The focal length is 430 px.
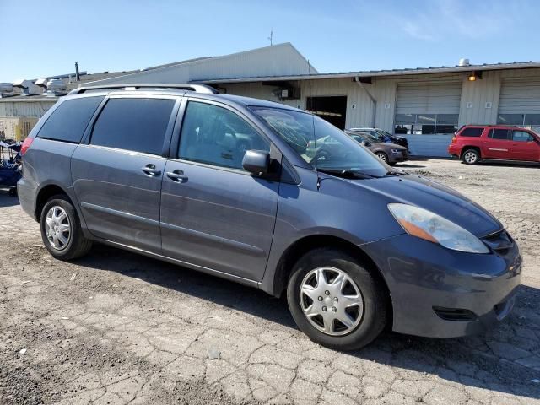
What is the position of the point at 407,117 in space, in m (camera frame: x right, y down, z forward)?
(7.69, -4.76, 24.20)

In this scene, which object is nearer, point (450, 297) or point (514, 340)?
point (450, 297)

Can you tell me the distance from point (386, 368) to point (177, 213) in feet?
6.33

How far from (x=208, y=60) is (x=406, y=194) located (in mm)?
27527

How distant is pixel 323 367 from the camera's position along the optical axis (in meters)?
2.74

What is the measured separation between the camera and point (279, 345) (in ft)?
9.81

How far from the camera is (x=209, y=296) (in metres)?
3.77

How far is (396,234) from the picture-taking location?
2682mm

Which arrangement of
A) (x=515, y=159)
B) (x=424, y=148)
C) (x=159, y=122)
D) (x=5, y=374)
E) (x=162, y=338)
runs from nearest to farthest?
(x=5, y=374) → (x=162, y=338) → (x=159, y=122) → (x=515, y=159) → (x=424, y=148)

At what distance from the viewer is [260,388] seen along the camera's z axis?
8.21ft

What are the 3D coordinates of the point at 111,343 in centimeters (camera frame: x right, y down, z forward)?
(-107, 96, 293)

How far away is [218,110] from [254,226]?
1063 millimetres

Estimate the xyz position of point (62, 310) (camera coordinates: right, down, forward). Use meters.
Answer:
(-1.64, 0.86, 3.41)

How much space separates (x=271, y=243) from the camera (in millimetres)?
3076

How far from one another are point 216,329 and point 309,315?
71 cm

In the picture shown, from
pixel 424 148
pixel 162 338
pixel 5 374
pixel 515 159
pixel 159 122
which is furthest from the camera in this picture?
pixel 424 148

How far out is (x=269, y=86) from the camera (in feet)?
93.1

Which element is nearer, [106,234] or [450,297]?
[450,297]

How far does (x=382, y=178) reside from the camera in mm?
3334

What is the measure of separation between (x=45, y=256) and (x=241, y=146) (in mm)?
2781

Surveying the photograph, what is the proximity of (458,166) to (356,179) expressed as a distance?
1664cm

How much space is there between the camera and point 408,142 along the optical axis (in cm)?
2425

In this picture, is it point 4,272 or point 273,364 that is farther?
point 4,272
